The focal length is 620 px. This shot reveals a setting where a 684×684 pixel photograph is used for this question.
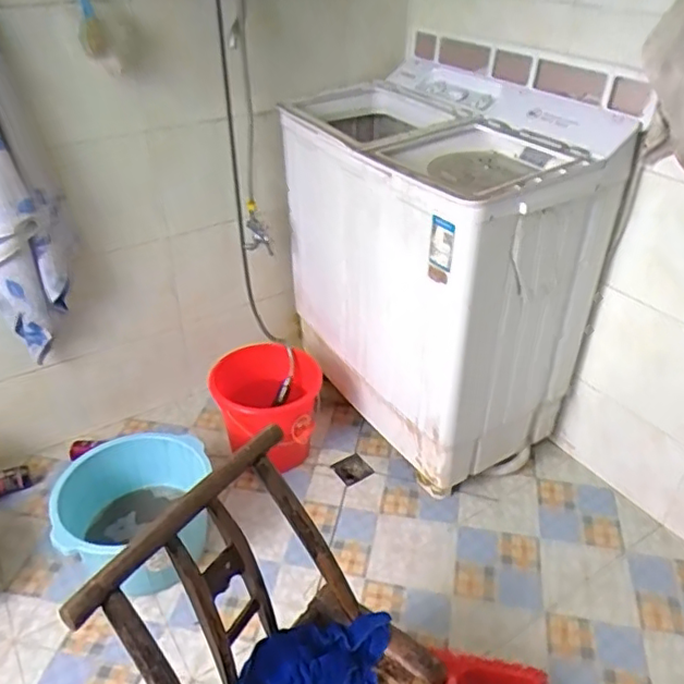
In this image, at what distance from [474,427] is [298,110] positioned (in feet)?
3.200

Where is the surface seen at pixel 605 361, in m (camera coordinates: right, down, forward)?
(0.673, 0.049, 1.592)

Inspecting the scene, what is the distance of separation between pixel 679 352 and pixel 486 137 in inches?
25.98

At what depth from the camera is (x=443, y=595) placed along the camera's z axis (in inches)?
58.31

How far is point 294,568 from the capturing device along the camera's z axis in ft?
5.098

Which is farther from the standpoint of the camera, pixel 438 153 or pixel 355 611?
pixel 438 153

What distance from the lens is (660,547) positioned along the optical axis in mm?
1558

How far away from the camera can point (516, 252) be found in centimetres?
125.1

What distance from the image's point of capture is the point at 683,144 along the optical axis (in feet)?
3.976

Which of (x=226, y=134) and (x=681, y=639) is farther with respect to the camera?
(x=226, y=134)

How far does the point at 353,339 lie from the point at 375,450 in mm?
364

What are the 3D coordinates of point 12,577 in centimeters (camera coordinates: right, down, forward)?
(-82.1, 58.8, 155.1)

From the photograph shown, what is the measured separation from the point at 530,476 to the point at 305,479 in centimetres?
64.8

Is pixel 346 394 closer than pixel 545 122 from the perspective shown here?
No

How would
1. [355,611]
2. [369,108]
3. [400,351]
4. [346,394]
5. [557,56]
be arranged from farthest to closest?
[346,394] → [369,108] → [400,351] → [557,56] → [355,611]

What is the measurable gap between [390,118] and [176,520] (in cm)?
127.6

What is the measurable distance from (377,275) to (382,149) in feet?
1.045

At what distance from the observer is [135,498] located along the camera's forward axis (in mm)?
1652

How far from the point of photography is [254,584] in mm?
1005

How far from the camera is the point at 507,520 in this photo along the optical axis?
5.436 feet

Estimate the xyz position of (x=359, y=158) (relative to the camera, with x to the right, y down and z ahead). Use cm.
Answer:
(4.0, -40.5, 137.3)

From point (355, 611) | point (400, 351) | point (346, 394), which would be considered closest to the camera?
point (355, 611)

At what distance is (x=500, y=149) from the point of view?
1423 millimetres
